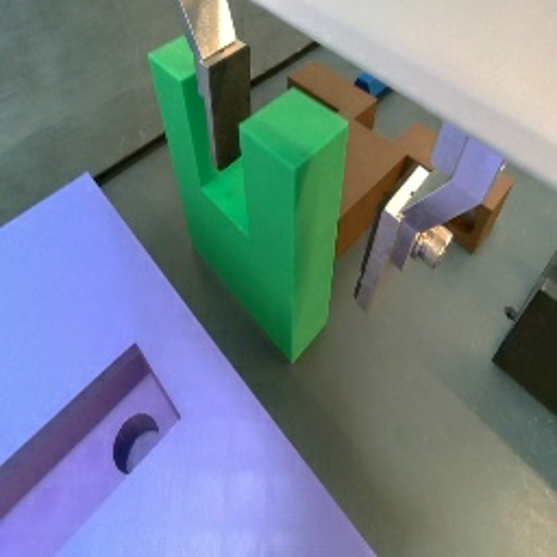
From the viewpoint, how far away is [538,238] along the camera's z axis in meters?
0.229

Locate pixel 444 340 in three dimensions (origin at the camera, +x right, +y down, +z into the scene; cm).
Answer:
(9.9, 2.6, 19.5)

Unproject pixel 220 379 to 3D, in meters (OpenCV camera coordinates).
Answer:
(-0.019, 0.028, 0.129)

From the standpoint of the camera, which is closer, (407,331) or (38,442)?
(38,442)

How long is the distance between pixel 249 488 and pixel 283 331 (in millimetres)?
79

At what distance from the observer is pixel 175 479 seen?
0.369 feet

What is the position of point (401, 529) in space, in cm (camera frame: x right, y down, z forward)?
(5.7, 8.3, 15.0)

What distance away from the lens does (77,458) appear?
0.137 metres

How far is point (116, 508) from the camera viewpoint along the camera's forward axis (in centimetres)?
10.9

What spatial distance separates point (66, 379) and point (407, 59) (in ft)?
0.459

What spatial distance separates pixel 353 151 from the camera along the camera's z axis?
0.235m

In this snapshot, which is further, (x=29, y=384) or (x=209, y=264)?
(x=209, y=264)

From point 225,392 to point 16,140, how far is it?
0.232m

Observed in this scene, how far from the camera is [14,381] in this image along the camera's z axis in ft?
0.435

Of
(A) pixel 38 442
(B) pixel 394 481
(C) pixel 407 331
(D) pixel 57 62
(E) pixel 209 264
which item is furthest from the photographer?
(D) pixel 57 62

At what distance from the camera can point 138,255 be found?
0.532 ft

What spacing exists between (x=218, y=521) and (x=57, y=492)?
71 millimetres

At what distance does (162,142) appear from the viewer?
303 millimetres

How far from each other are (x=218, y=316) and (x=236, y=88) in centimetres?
10.0

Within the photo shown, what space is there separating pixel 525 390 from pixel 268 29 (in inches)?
12.57

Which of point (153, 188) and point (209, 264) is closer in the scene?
point (209, 264)

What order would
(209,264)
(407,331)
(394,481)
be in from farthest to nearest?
(209,264)
(407,331)
(394,481)

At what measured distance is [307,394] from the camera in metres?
0.182
